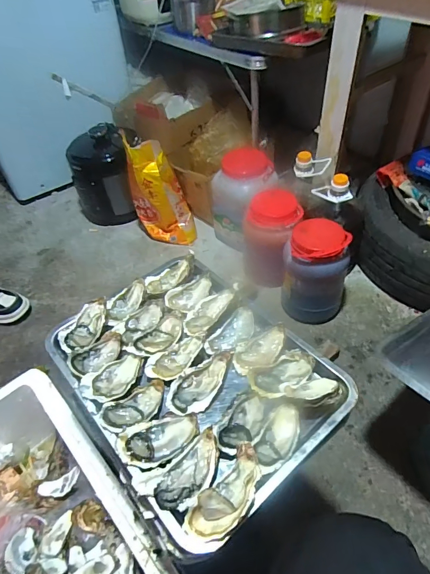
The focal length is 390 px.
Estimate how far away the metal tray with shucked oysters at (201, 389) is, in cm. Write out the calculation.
Edge pixels: (90, 303), (279, 484)
Real span ≈ 37.5 cm
Apparent span = √((279 - 90)² + (484 - 303)²) = 262 px
Depth = focal length × real span / apparent span = 390 × 37.5 / 262 = 55.8 cm
